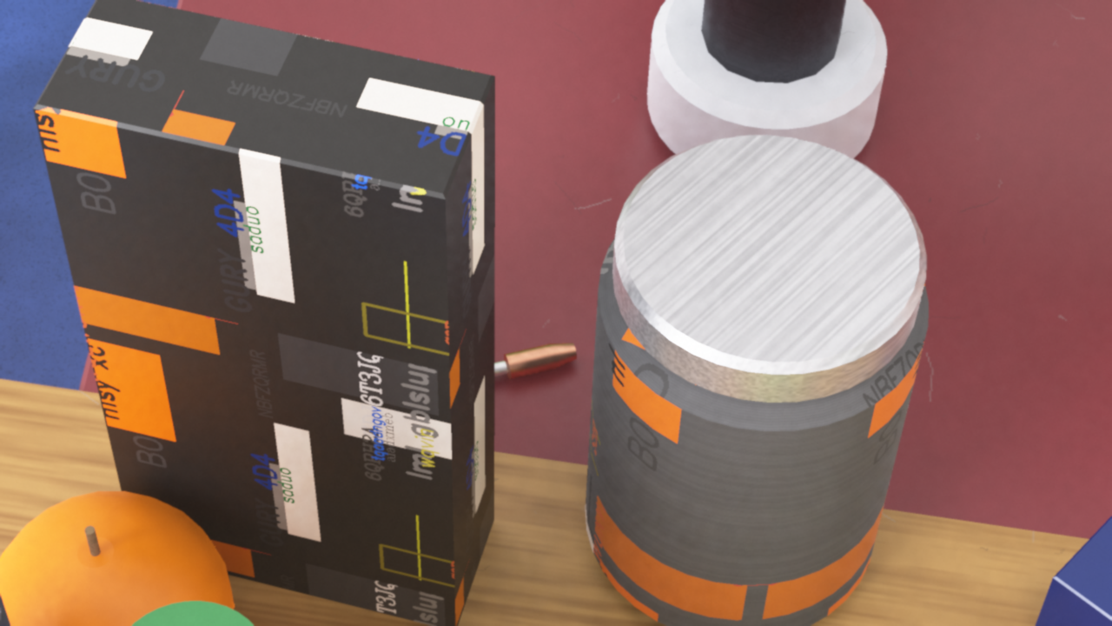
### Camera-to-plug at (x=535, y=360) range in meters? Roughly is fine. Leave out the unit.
0.66

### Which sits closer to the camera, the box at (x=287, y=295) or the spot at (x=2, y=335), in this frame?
box at (x=287, y=295)

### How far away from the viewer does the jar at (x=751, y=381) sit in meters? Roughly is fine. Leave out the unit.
0.52

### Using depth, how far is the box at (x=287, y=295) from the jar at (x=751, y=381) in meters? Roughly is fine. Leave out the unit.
0.11

